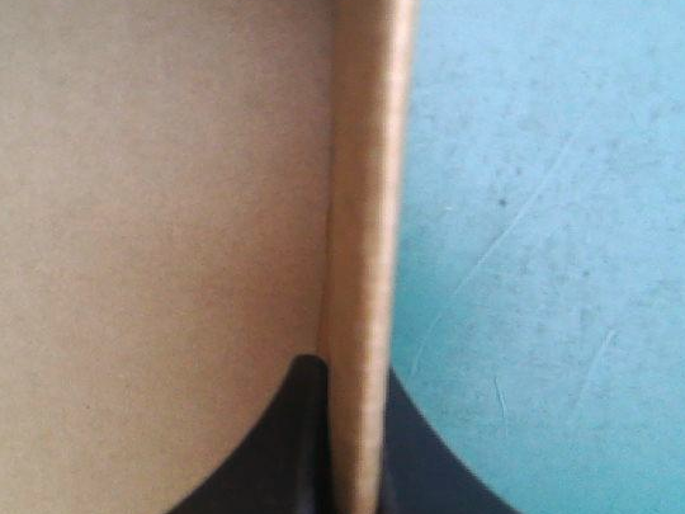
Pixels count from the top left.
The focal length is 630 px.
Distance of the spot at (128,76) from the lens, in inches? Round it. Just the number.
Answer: 6
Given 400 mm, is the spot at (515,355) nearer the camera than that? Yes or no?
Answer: Yes.
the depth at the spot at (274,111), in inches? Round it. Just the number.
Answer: 6
